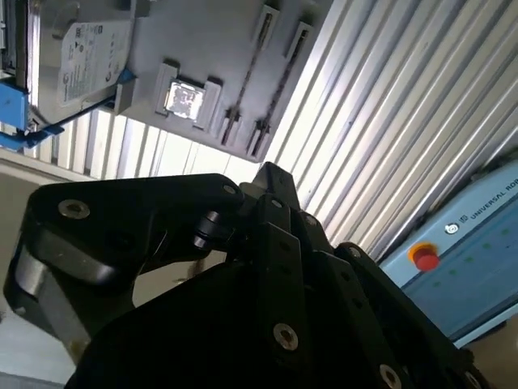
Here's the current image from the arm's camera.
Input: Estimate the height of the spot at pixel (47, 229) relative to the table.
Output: 11.8 in
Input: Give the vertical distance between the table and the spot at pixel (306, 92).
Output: 0.0 in
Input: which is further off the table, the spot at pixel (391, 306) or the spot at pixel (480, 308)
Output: The spot at pixel (391, 306)
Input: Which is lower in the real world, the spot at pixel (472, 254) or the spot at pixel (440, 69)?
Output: The spot at pixel (440, 69)
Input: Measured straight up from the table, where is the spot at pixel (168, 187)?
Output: 10.5 in
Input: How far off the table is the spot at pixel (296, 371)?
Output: 12.6 in
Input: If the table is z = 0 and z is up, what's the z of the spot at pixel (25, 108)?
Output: 6.0 in
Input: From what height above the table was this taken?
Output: 13.9 in
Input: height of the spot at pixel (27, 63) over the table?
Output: 5.8 in
